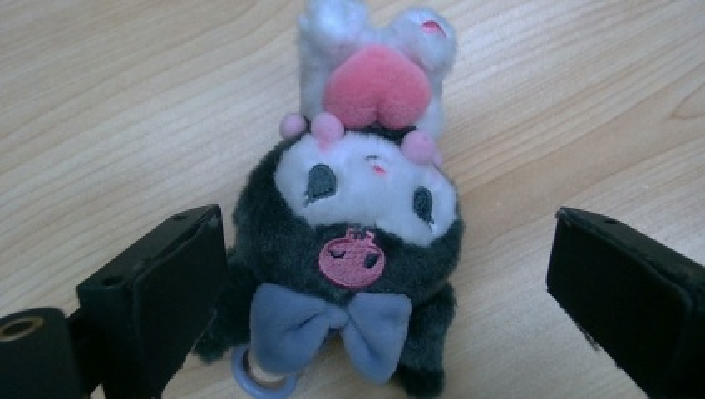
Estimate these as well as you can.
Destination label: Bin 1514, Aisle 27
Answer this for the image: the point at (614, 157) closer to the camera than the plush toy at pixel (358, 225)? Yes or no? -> No
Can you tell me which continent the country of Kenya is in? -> Kenya is in Africa.
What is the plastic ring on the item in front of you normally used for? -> Hanging or clipping it onto something
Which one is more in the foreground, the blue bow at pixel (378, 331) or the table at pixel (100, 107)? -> The blue bow
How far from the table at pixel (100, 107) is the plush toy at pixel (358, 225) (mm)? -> 138 millimeters
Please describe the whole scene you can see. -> A fuzzy black and white character with a bow and pink details lies on a pale wood-grain surface. Two black gripper jaws reach in from the left and right sides, with open space between them and the character.
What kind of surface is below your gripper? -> It is a light surface with a wood-grain pattern.
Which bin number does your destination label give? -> The label gives bin 1514.
